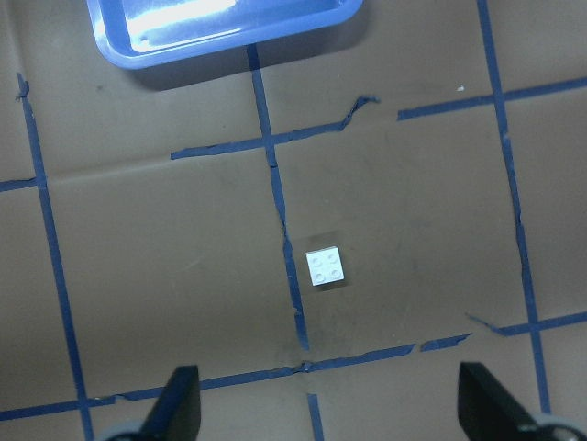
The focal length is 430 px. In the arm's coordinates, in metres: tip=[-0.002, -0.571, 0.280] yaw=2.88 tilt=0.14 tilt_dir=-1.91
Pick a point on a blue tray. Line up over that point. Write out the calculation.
Blue tray: at (139, 34)
Spot straight below the gripper: (306, 283)
Gap right in the picture ≈ -0.164 m
Gap up in the picture ≈ 0.259 m
Picture right, in the arm's axes = (cos(yaw), sin(yaw)) = (cos(2.88), sin(2.88)) = (-0.966, 0.259)
Picture up, in the arm's axes = (-sin(yaw), cos(yaw)) = (-0.259, -0.966)
Move = gap right * picture right + gap up * picture up = -0.164 * (-0.966, 0.259) + 0.259 * (-0.259, -0.966) = (0.091, -0.293) m
Target = tip + move = (-0.002, -0.571) + (0.091, -0.293) = (0.089, -0.864) m
Distance to move = sqrt(0.091^2 + (-0.293)^2) = 0.307 m
Lined up before the move (within 0.02 m)? 0.307 >= 0.02, so no
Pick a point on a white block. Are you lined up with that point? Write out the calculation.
White block: at (325, 265)
Spot straight below the gripper: (306, 283)
Gap right in the picture ≈ 0.019 m
Gap up in the picture ≈ 0.019 m
Picture right, in the arm's axes = (cos(yaw), sin(yaw)) = (cos(2.88), sin(2.88)) = (-0.966, 0.259)
Picture up, in the arm's axes = (-sin(yaw), cos(yaw)) = (-0.259, -0.966)
Move = gap right * picture right + gap up * picture up = 0.019 * (-0.966, 0.259) + 0.019 * (-0.259, -0.966) = (-0.023, -0.013) m
Target = tip + move = (-0.002, -0.571) + (-0.023, -0.013) = (-0.025, -0.584) m
Distance to move = sqrt((-0.023)^2 + (-0.013)^2) = 0.026 m
Lined up (within 0.02 m)? 0.026 >= 0.02, so no
